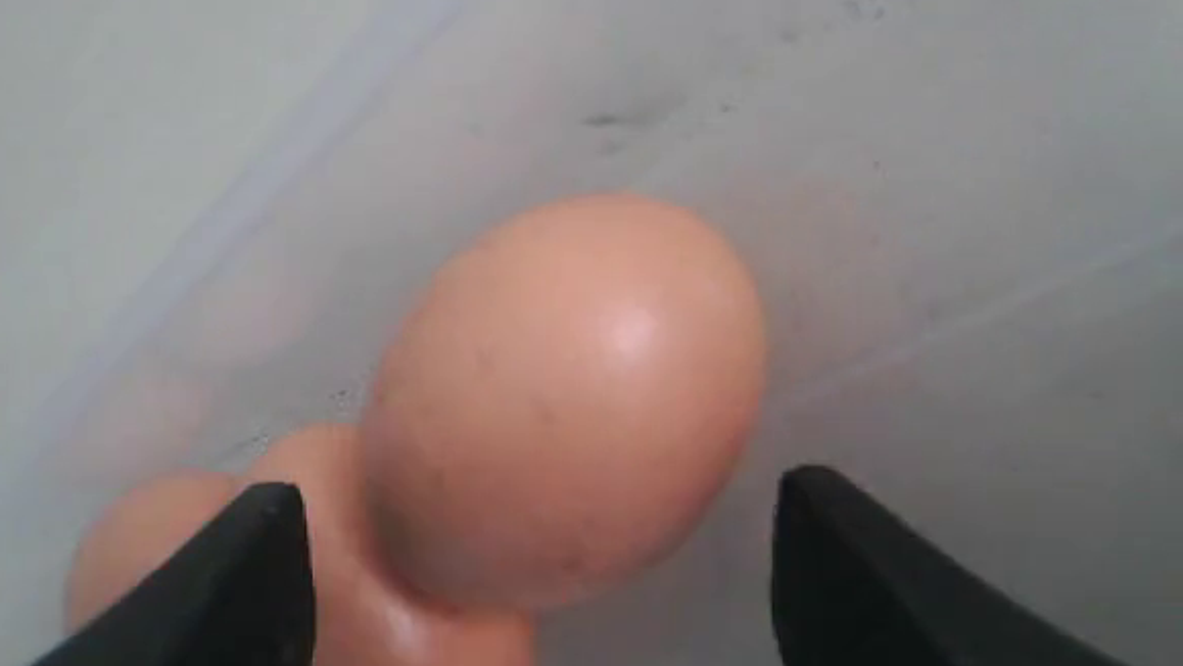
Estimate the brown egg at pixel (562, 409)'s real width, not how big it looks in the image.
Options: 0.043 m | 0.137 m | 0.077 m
0.043 m
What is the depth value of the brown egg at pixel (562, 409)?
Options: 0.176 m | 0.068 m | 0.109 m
0.109 m
